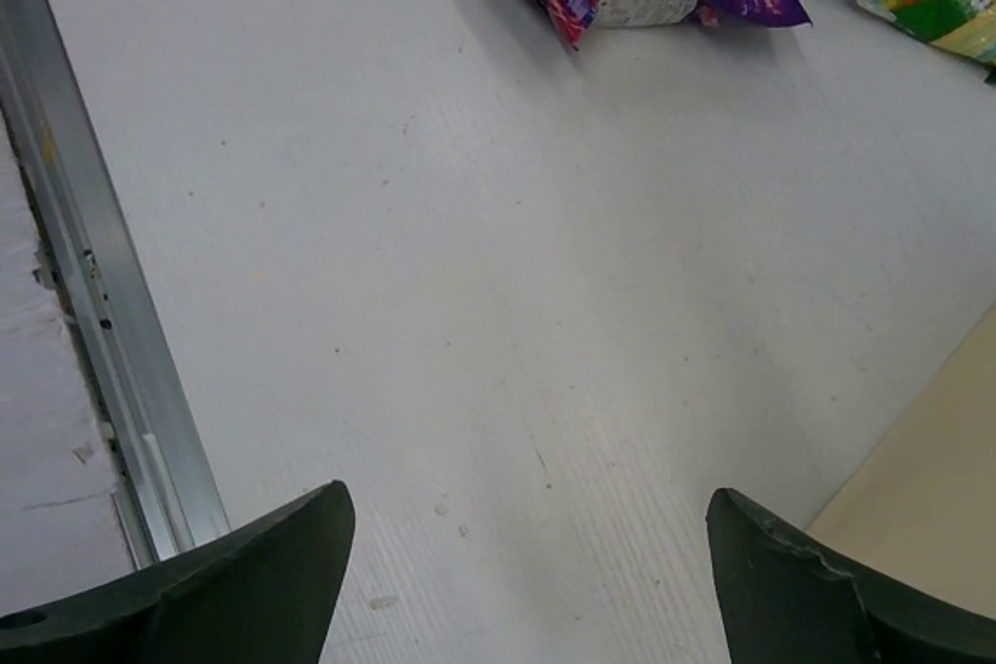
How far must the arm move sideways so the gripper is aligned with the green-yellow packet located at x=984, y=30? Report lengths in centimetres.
24.2 centimetres right, more or less.
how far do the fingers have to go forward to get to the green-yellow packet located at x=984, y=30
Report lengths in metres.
0.329 metres ahead.
